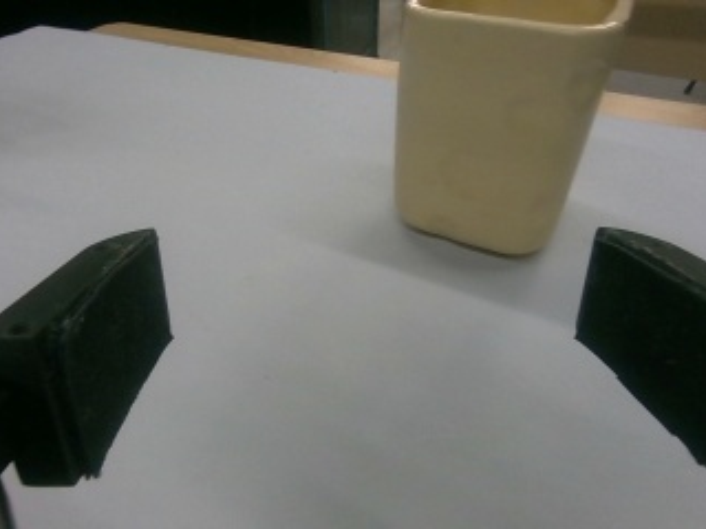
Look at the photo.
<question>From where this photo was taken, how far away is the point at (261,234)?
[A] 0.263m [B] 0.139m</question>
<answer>[A]</answer>
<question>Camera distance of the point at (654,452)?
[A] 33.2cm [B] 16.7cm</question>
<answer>[B]</answer>
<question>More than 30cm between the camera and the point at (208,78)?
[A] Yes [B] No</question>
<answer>[A]</answer>
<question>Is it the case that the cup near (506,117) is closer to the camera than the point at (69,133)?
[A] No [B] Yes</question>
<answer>[B]</answer>
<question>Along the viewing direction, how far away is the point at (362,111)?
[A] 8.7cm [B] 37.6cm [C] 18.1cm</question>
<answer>[B]</answer>
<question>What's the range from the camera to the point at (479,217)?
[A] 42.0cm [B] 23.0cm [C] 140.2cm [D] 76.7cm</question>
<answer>[B]</answer>
